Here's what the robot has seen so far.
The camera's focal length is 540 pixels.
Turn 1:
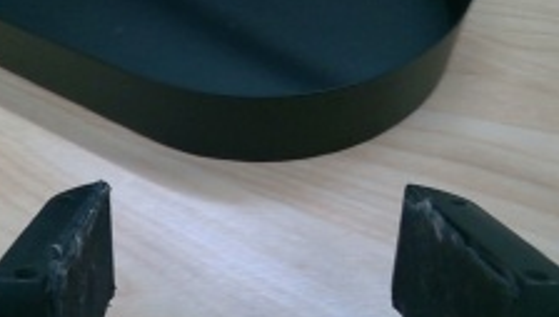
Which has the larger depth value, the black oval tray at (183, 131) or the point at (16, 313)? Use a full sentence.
Depth comparison of the black oval tray at (183, 131) and the point at (16, 313): the farther is the black oval tray at (183, 131).

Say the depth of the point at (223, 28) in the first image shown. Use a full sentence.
From the lens, the point at (223, 28) in the first image shown is about 22.3 centimetres away.

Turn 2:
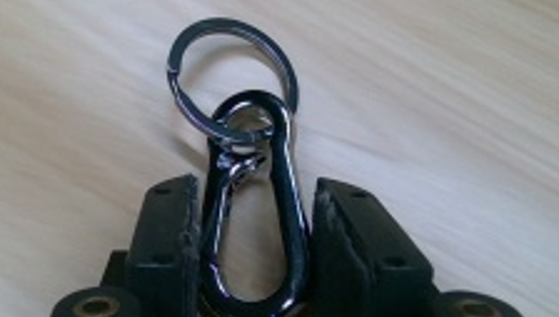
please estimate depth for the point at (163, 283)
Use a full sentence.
Seen from the camera, the point at (163, 283) lies at a depth of 7.0 centimetres.

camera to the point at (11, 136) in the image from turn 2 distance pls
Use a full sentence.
The estimated depth of the point at (11, 136) in the image from turn 2 from the camera is 11.2 centimetres.

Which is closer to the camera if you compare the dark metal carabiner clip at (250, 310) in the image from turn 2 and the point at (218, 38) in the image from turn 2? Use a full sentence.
Between the dark metal carabiner clip at (250, 310) in the image from turn 2 and the point at (218, 38) in the image from turn 2, the one more in the foreground is the dark metal carabiner clip at (250, 310) in the image from turn 2.

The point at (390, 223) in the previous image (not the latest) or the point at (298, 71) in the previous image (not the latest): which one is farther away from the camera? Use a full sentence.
When the point at (390, 223) in the previous image (not the latest) and the point at (298, 71) in the previous image (not the latest) are compared by camera distance, the farther is the point at (298, 71) in the previous image (not the latest).

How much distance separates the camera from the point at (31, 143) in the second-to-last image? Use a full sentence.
The scene depth at the point at (31, 143) in the second-to-last image is 18.0 centimetres.

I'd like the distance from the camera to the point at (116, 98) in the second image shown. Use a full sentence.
In camera coordinates, the point at (116, 98) in the second image shown has a depth of 11.9 centimetres.

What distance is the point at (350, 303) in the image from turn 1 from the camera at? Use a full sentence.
The point at (350, 303) in the image from turn 1 is at a depth of 14.9 centimetres.

